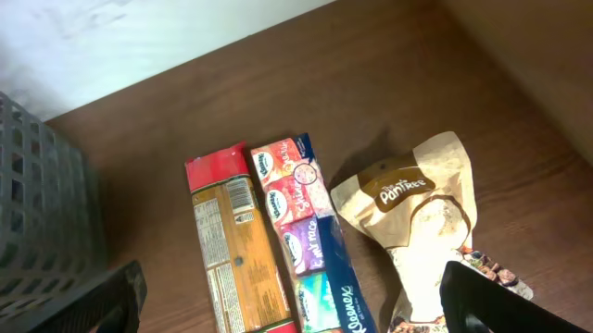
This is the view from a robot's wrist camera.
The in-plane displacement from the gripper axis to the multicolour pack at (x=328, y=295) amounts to 32 mm to the right and 160 mm down.
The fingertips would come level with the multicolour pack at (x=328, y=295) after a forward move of 136 mm.
